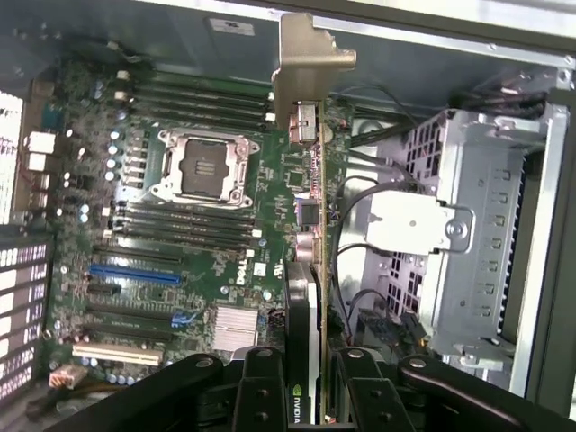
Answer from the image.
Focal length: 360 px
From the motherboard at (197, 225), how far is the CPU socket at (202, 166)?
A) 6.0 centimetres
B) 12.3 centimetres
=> A
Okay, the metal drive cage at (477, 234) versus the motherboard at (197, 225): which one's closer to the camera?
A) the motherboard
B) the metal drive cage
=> B
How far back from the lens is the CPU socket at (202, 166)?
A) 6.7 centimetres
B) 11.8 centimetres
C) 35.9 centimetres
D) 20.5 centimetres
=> C
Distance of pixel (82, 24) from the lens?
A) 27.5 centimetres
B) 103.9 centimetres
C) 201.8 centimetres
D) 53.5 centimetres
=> A
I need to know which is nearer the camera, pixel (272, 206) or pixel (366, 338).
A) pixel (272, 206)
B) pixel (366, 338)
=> B
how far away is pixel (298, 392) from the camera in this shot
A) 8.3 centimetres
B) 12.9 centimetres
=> B
